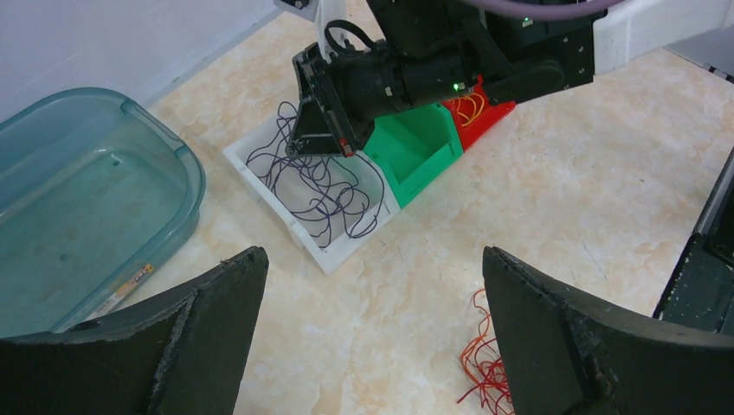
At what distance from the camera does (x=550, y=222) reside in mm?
498

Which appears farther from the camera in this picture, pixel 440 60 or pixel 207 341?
pixel 440 60

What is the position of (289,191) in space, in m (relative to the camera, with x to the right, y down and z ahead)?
(-0.110, -0.021, 0.493)

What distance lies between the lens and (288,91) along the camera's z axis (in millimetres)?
567

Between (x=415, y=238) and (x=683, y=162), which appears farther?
(x=683, y=162)

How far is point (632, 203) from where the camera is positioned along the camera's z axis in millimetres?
515

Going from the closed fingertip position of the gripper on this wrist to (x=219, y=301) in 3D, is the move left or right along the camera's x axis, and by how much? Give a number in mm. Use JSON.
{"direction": "left", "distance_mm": 43}

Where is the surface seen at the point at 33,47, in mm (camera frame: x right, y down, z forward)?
(-386, -181, 420)

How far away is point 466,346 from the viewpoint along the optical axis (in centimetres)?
42.8

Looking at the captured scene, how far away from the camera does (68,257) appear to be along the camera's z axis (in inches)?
17.54

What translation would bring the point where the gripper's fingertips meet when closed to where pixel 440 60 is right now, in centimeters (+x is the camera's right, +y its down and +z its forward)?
(5.2, -13.3, 14.0)

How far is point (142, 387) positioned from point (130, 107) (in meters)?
0.471

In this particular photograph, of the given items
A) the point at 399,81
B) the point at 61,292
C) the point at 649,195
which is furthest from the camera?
the point at 649,195

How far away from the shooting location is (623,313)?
0.083m

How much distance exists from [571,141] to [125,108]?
602mm

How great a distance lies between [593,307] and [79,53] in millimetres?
597

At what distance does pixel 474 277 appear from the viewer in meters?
0.463

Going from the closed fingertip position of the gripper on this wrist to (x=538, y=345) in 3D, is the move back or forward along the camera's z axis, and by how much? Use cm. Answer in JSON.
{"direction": "back", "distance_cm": 5.1}

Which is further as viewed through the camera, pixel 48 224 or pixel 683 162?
pixel 683 162

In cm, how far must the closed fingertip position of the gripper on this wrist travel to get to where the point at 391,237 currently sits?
33.0

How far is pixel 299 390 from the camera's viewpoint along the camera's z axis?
40.1cm

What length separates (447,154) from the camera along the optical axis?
1.599 feet

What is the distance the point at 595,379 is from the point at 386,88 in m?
0.274

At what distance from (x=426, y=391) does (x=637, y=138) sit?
1.591ft

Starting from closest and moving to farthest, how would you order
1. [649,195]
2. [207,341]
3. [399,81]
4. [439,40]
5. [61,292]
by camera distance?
[207,341]
[439,40]
[399,81]
[61,292]
[649,195]

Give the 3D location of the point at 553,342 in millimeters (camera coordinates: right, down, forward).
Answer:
(44, 33, 90)

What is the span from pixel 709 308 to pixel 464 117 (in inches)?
15.14
